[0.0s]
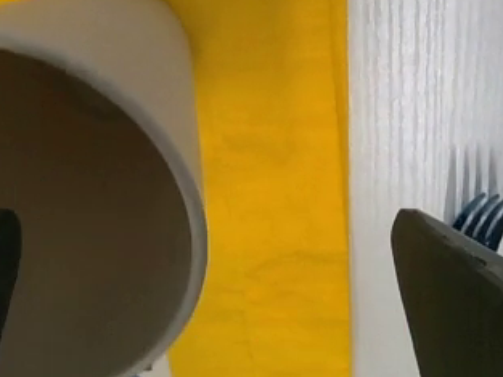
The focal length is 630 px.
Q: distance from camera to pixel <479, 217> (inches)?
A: 10.7 inches
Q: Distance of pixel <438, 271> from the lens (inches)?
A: 5.0 inches
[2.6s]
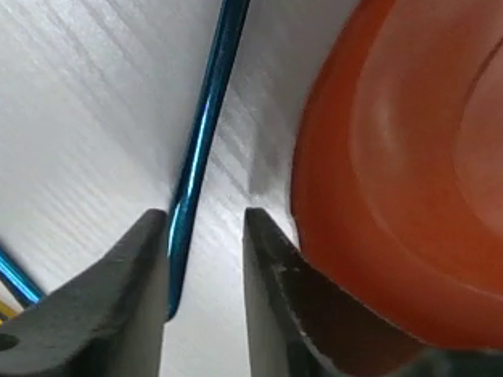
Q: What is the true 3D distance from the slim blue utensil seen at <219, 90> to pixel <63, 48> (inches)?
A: 1.2 inches
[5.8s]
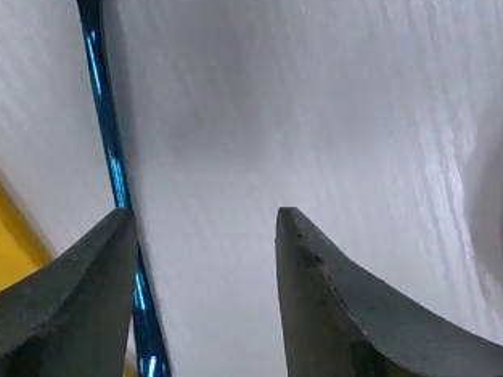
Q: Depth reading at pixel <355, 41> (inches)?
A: 5.5 inches
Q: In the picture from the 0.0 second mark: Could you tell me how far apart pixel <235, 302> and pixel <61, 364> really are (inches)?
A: 5.7 inches
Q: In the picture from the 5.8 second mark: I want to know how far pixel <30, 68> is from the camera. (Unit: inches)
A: 5.5 inches
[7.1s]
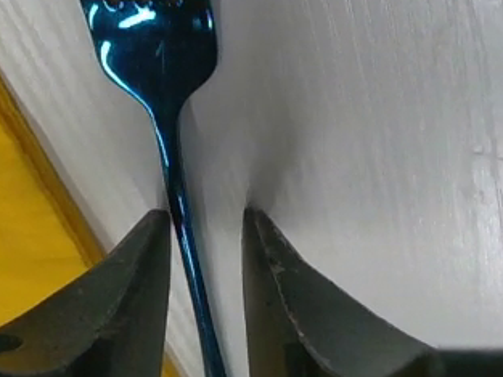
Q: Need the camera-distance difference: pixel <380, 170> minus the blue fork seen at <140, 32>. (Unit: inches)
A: 0.9 inches
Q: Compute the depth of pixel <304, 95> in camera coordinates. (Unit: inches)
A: 4.9 inches
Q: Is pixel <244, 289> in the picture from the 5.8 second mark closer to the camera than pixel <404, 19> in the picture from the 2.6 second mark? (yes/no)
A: no
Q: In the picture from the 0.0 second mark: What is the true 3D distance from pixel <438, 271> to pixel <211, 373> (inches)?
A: 8.1 inches
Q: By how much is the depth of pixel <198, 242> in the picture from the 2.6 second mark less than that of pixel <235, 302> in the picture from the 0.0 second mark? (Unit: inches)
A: 4.8 inches
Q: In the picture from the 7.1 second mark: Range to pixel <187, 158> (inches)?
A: 5.4 inches
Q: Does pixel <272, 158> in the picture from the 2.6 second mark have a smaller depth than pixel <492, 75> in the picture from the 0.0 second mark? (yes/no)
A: yes
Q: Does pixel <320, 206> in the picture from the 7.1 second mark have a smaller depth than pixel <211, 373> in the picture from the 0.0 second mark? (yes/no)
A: yes
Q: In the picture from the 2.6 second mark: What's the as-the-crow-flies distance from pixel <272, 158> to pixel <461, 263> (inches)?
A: 2.0 inches
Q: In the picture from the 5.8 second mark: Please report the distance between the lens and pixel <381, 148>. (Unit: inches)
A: 6.3 inches
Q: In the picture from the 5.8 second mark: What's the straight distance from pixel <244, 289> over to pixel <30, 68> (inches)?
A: 3.7 inches
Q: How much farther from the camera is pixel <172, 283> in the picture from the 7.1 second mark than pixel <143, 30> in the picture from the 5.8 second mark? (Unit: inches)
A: 1.2 inches
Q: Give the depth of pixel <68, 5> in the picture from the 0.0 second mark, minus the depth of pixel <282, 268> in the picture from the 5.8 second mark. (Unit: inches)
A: 0.9 inches
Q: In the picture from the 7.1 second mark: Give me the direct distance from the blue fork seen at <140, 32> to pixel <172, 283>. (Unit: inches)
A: 3.0 inches
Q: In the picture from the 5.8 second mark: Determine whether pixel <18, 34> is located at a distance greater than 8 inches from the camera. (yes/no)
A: no
